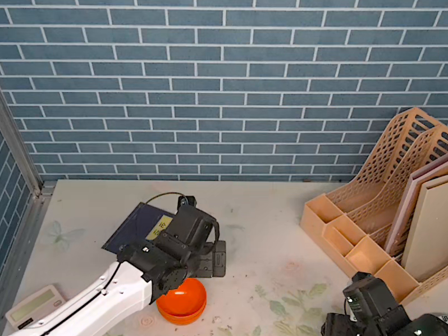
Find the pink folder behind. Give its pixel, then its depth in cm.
(397, 238), 93.9 cm
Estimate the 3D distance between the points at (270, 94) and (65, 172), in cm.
65.0
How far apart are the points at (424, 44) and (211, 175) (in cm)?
64.0
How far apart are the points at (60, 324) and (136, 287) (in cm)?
10.4
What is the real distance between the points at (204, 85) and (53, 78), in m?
0.367
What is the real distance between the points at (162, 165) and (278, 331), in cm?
58.7
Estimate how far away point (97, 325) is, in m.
0.499
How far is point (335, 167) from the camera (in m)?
1.231
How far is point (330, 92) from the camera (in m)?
1.038
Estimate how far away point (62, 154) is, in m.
1.197
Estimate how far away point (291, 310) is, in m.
0.972
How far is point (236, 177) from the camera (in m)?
1.262
